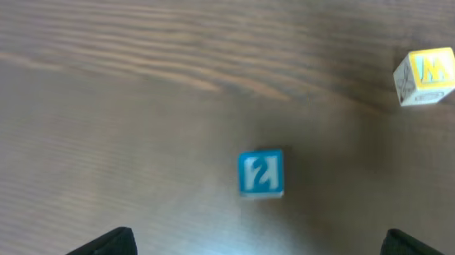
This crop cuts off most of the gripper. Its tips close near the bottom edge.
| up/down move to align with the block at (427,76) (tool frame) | Up by 36 millimetres |
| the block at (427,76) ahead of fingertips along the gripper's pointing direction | 118 millimetres |
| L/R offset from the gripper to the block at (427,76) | Right by 120 millimetres |
